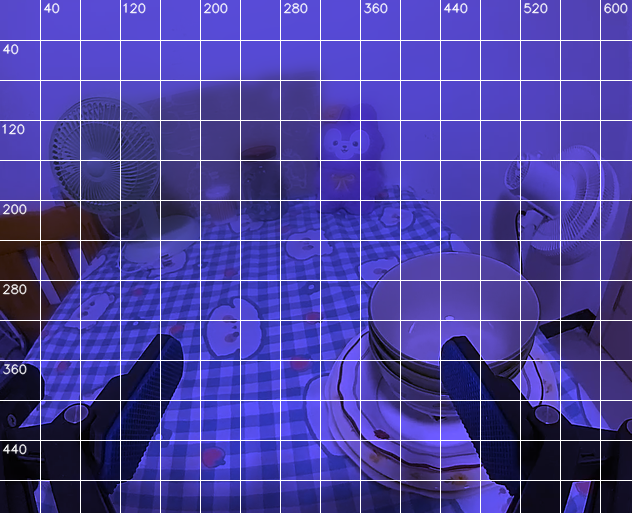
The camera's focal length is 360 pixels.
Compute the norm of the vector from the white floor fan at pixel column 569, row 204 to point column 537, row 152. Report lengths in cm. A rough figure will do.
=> 24
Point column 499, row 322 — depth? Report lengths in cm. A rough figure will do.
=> 25
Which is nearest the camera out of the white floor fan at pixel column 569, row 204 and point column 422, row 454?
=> point column 422, row 454
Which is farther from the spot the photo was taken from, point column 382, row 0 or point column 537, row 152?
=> point column 537, row 152
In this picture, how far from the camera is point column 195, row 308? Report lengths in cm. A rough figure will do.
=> 49
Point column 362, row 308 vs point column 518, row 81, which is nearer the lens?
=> point column 362, row 308
